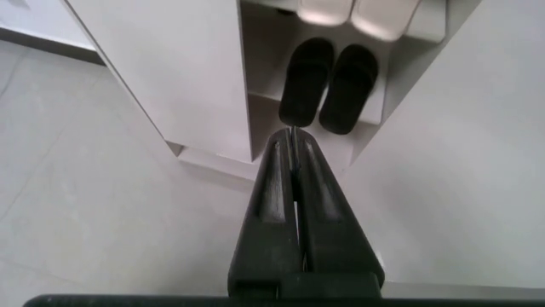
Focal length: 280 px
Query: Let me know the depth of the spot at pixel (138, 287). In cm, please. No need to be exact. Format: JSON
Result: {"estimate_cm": 69}
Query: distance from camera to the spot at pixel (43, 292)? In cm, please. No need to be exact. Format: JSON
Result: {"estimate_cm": 69}
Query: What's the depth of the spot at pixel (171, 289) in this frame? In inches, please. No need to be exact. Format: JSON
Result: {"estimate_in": 27}
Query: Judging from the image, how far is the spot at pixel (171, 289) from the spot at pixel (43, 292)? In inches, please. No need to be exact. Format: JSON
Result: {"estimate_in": 13}
